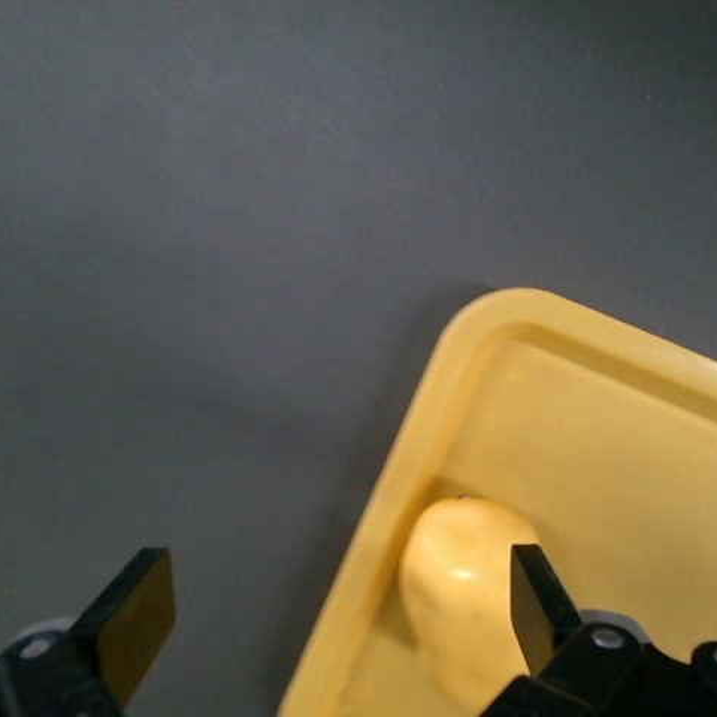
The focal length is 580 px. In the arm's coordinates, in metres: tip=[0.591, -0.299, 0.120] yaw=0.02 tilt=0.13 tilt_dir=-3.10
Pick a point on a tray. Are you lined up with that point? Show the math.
Tray: at (681, 486)
Going straight down, the gripper lands at: (385, 484)
Error right in the image ≈ 0.135 m
Error up in the image ≈ -0.007 m
Image right, in the arm's axes = (cos(yaw), sin(yaw)) = (cos(0.02), sin(0.02)) = (1.000, 0.020)
Image up, in the arm's axes = (-sin(yaw), cos(yaw)) = (-0.020, 1.000)
Move = error right · image right + error up · image up = 0.135 · (1.000, 0.020) + (-0.007) · (-0.020, 1.000) = (0.135, -0.004) m
New position = tip + move = (0.591, -0.299) + (0.135, -0.004) = (0.726, -0.303) m
Length of the move = √(0.135² + (-0.004)²) = 0.135 m
Lined up (within 0.02 m)? 0.135 ≥ 0.02, so no
